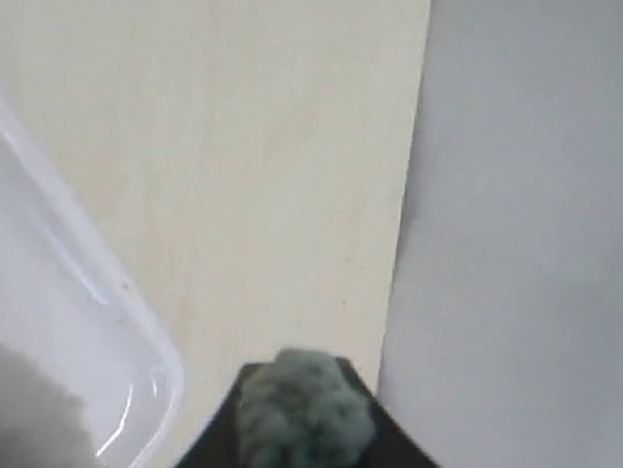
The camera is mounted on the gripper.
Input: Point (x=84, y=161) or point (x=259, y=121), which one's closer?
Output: Point (x=84, y=161)
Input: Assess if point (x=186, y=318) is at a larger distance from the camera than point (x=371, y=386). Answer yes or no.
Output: No
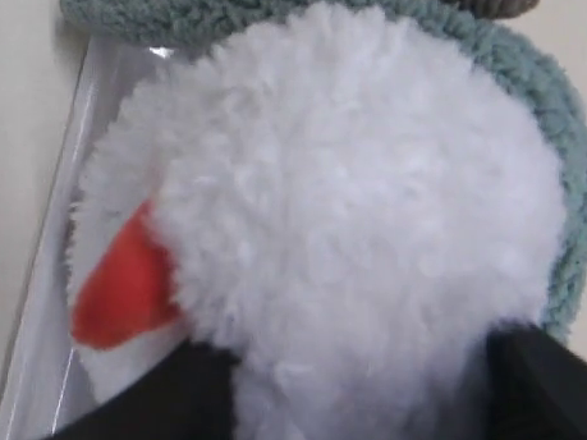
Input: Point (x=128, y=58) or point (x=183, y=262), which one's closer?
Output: Point (x=183, y=262)
